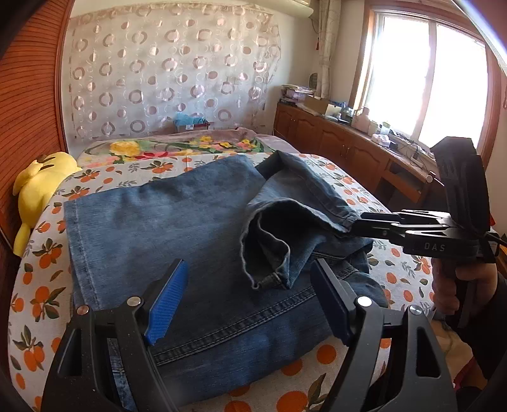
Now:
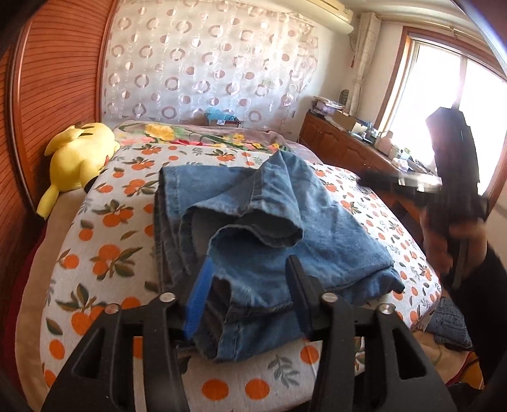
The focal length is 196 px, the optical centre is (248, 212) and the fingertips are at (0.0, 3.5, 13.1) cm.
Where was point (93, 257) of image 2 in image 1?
[32, 299]
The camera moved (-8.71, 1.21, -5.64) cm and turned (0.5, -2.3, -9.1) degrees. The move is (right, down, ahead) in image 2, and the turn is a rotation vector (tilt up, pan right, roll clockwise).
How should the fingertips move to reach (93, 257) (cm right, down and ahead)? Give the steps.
Same point in image 1: (32, 299)
Lens distortion: too large to triangulate
Estimated depth: about 16.0 cm
Right of the camera: about -17.0 cm
Down from the camera: about 4.9 cm
From the fingertips = (right, down, depth) - fingertips = (-17.0, 4.9, 16.0) - (0.0, 3.5, 13.1) = (-17.0, 1.4, 2.9) cm
Between the fingers? no
